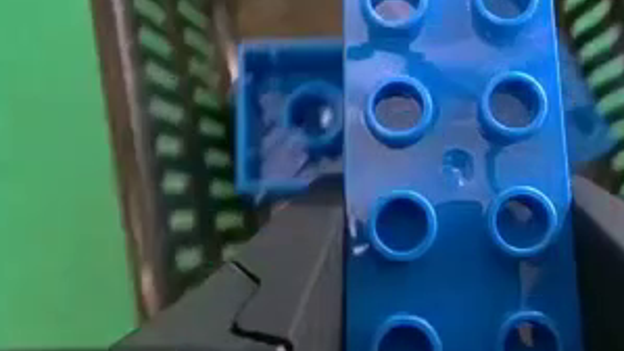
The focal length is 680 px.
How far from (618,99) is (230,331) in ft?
0.359

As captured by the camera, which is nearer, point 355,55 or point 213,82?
point 355,55

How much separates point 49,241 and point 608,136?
12.9cm

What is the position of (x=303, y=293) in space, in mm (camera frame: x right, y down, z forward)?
(-1, 12, 71)

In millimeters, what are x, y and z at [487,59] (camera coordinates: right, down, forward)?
(25, -16, 94)

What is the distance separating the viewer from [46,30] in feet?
0.569

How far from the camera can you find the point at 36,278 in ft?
0.548

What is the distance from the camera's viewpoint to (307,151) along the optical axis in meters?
0.141

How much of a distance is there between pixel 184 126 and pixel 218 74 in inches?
1.15

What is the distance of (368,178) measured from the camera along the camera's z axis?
9.4cm

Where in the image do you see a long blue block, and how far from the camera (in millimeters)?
(458, 186), 92 millimeters

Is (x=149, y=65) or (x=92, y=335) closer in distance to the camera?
(x=149, y=65)

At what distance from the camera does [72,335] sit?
0.542ft

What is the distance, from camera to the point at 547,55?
0.094 metres

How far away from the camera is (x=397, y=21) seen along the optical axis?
9.4 cm

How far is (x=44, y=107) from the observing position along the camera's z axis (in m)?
0.171

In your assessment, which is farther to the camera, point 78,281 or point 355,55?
point 78,281

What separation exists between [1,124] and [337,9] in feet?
0.274
